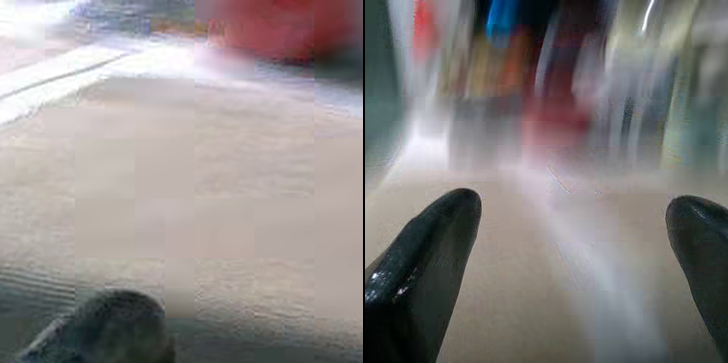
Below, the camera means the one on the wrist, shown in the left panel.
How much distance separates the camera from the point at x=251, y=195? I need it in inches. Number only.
9.6
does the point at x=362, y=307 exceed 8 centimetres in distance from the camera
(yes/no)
yes
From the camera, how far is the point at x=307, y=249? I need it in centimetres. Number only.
20.2
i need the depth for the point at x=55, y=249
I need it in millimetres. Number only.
196
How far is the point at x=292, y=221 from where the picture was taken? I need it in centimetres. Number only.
22.2
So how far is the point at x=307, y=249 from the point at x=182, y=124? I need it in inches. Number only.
5.2
